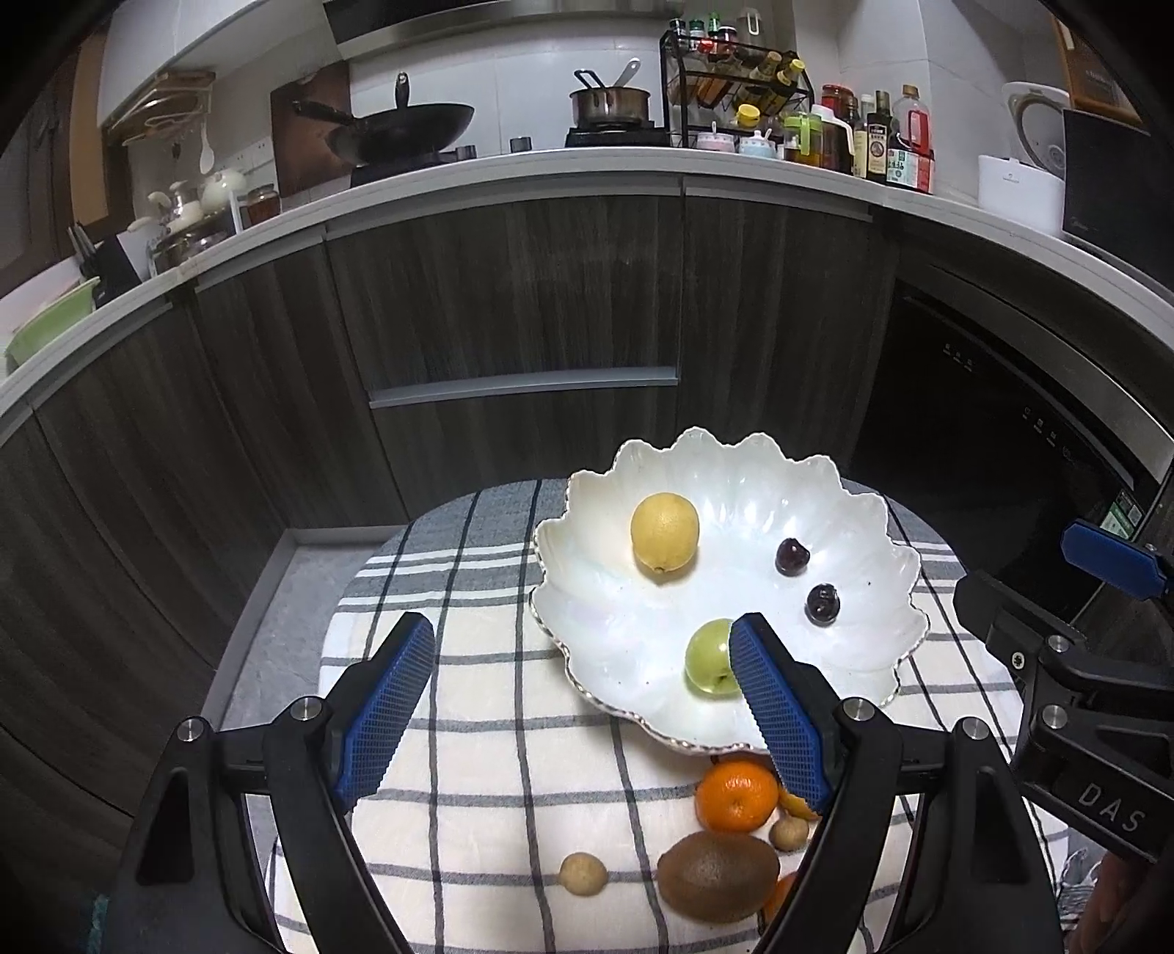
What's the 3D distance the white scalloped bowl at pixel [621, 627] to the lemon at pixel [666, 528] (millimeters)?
80 mm
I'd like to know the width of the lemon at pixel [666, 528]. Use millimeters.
52 mm
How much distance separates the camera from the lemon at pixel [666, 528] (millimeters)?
328 mm
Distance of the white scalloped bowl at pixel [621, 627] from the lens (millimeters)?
321 mm
